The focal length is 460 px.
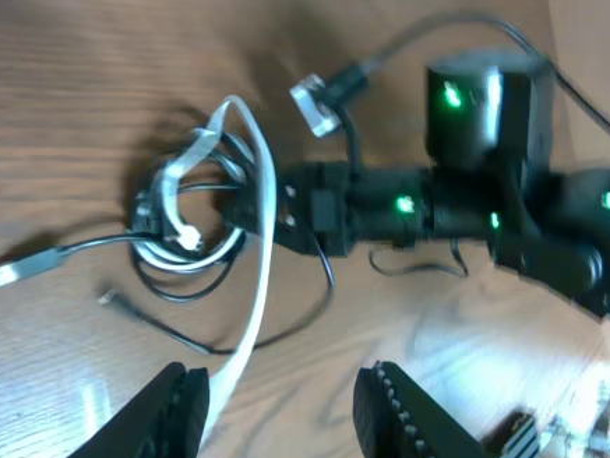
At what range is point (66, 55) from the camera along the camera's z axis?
0.983 feet

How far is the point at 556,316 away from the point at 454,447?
82.8 cm

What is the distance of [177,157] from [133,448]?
11.77 inches

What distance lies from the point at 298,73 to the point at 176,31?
12.5 cm

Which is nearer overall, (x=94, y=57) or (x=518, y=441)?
(x=94, y=57)

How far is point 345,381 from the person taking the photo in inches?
17.68

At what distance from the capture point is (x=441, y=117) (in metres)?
0.275

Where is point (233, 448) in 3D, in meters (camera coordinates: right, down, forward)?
(-0.058, 0.178, 0.364)

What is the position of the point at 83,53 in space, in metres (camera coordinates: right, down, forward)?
(-0.155, -0.122, 0.307)

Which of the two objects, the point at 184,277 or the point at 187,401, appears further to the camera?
the point at 184,277

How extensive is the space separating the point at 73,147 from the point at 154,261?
96 mm

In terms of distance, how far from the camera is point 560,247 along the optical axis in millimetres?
259

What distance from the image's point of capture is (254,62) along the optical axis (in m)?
0.403

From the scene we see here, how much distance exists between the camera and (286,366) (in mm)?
404

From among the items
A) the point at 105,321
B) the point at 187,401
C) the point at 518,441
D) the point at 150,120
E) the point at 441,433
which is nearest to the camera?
the point at 441,433

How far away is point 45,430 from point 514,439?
581 millimetres

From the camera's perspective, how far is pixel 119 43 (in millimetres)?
324

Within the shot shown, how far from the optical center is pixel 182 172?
1.102ft

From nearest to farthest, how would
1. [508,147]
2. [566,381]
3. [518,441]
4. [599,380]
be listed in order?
[508,147] < [518,441] < [566,381] < [599,380]

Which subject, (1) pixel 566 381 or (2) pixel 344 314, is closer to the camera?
(2) pixel 344 314

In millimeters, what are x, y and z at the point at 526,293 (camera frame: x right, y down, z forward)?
(341, 100, 712)

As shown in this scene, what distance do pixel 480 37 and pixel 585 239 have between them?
51.7 centimetres

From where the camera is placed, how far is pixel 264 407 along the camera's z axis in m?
0.386
